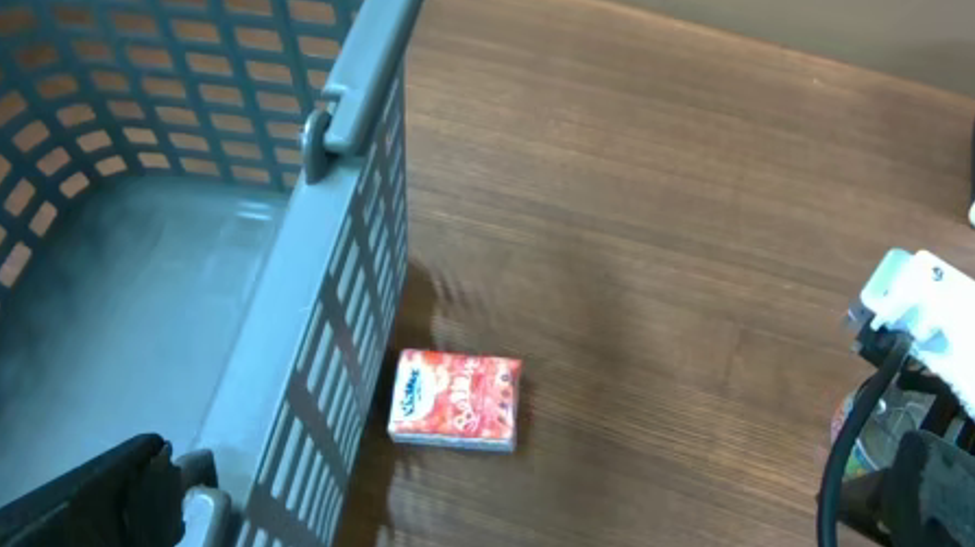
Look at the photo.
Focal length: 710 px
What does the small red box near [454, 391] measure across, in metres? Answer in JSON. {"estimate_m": 0.071}
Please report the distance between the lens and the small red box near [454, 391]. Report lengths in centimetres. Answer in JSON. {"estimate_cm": 41.3}
